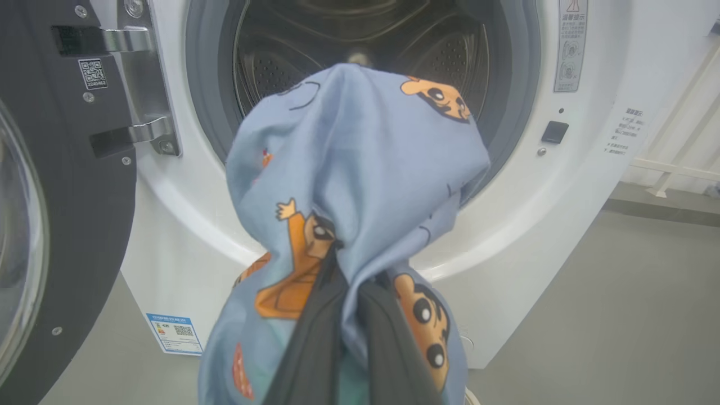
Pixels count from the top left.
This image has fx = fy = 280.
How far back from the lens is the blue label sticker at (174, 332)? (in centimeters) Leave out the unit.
40.6

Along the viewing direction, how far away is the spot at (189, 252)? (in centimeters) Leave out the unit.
32.0

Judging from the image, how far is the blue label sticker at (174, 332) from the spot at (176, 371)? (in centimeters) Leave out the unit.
9.2

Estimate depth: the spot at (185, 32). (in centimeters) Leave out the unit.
21.8

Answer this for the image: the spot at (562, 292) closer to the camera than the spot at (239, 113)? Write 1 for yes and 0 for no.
0

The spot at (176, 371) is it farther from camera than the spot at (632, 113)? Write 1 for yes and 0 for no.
1

